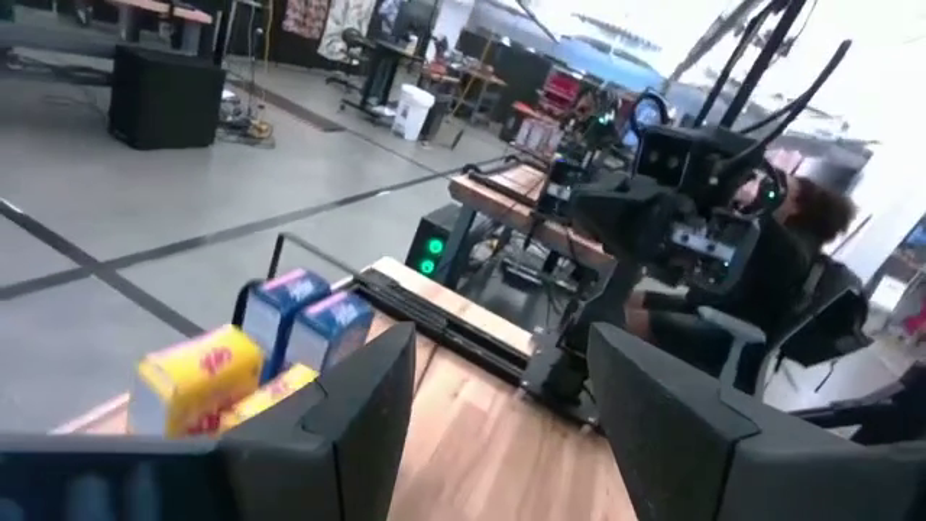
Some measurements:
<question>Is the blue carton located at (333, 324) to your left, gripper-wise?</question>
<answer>yes</answer>
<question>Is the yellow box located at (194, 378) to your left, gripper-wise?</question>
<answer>yes</answer>
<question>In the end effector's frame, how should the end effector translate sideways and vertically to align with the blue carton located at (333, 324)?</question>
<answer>Aligning the claw with the blue carton located at (333, 324) in the end effector's frame takes 12.6 centimetres left and 13.3 centimetres down.</answer>
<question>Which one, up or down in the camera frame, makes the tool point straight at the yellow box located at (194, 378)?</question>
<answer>In the gripper's camera frame, the direction toward the yellow box located at (194, 378) is down.</answer>
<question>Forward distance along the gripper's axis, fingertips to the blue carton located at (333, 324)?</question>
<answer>Along the gripper's pointing direction, the blue carton located at (333, 324) lies ahead of the fingertips by 26.6 centimetres.</answer>
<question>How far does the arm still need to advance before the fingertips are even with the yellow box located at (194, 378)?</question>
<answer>The forward distance from the fingertips along the approach axis to the yellow box located at (194, 378) is 16.1 centimetres.</answer>
